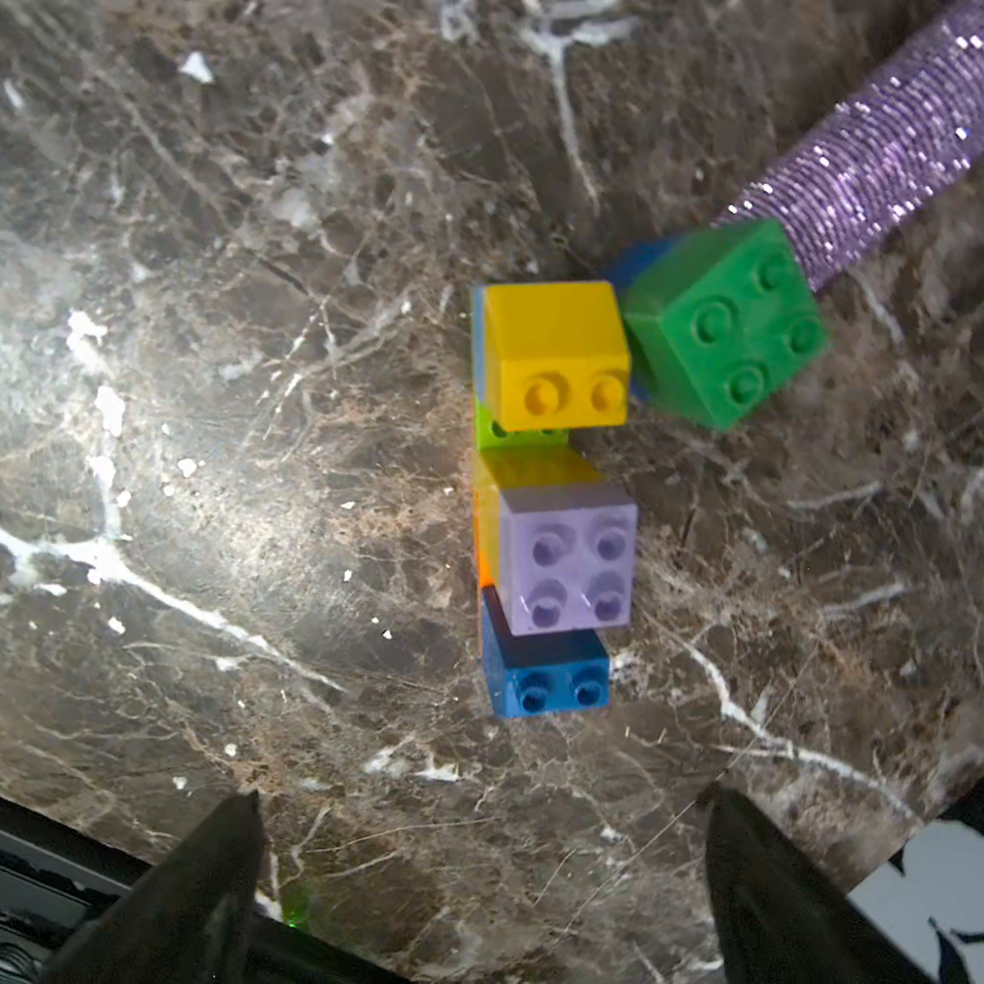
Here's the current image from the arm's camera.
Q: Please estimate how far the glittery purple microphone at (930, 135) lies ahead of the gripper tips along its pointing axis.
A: Something like 4.7 in.
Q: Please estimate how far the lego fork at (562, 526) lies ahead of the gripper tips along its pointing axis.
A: Something like 2.2 in.
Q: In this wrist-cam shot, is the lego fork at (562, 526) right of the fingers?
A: Yes.
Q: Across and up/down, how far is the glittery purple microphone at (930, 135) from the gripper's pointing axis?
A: You'd move 5.0 in right and 4.2 in up.
